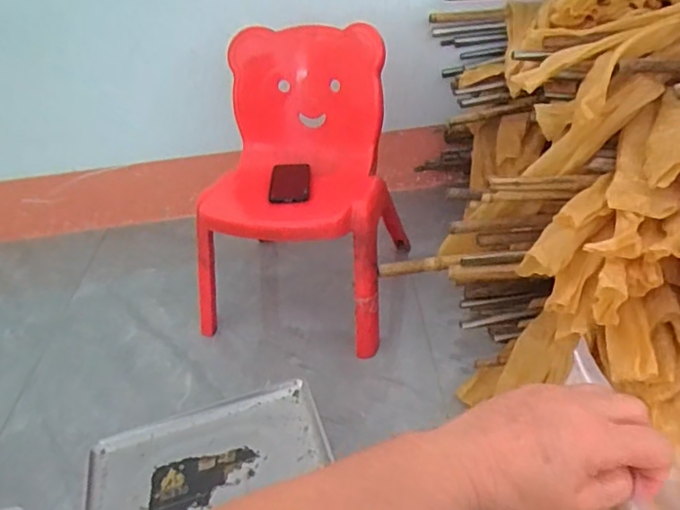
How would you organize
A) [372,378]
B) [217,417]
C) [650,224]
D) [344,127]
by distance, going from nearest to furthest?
1. [650,224]
2. [217,417]
3. [372,378]
4. [344,127]

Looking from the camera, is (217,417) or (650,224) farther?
(217,417)

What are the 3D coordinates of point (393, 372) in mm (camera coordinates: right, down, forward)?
(98, 215, 1025)

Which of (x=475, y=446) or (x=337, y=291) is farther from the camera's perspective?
(x=337, y=291)

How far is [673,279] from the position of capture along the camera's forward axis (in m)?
0.666

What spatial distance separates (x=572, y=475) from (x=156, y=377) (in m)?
0.924

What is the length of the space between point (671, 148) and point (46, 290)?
1323 millimetres

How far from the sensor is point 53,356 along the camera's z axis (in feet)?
3.914

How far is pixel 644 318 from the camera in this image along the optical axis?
66.1cm

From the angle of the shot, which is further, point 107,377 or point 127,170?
point 127,170

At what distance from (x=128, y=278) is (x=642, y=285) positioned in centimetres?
112.5

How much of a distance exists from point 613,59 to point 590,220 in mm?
236

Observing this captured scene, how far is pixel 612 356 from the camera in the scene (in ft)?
2.159

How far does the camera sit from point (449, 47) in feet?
4.353

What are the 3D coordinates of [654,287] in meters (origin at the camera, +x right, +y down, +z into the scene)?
(0.361, 0.038, 0.640)

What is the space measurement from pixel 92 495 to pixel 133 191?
37.40 inches

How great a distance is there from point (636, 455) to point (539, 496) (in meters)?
0.059

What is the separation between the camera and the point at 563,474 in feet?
1.000

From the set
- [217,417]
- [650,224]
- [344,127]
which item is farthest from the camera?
[344,127]

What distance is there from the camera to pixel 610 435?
0.308m

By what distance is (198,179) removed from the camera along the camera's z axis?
163.4cm

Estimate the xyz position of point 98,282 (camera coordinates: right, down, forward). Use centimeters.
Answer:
(-59.3, 6.7, 136.8)

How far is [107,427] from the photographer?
39.40 inches
